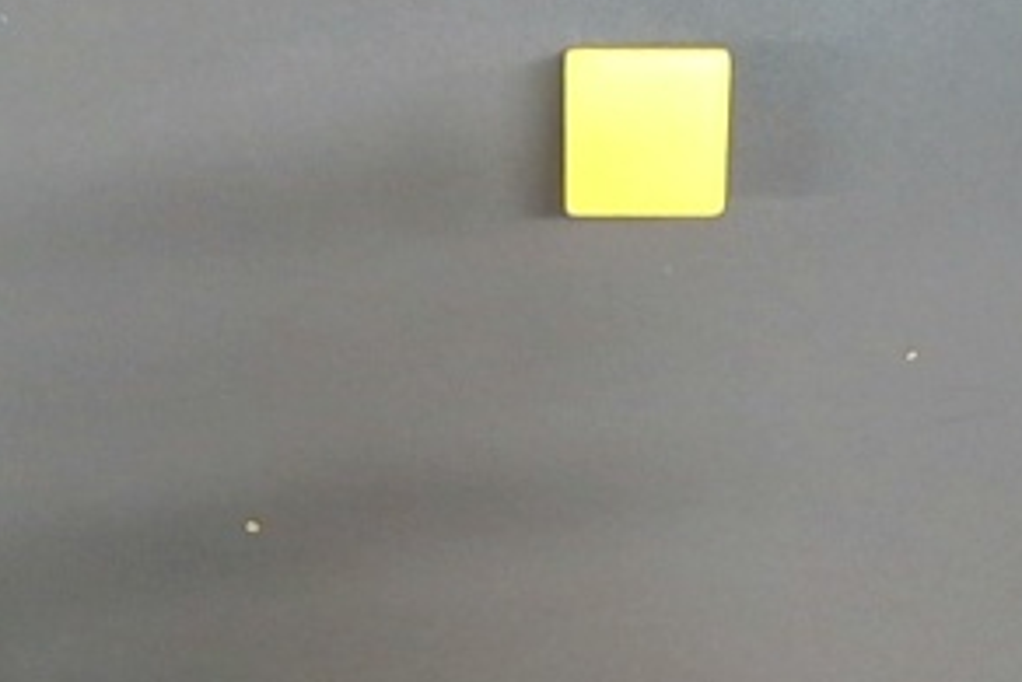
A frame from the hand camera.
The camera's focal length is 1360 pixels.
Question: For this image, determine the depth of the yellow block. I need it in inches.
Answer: Its depth is about 15.9 inches.

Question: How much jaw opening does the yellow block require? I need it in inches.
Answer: roughly 1.9 inches

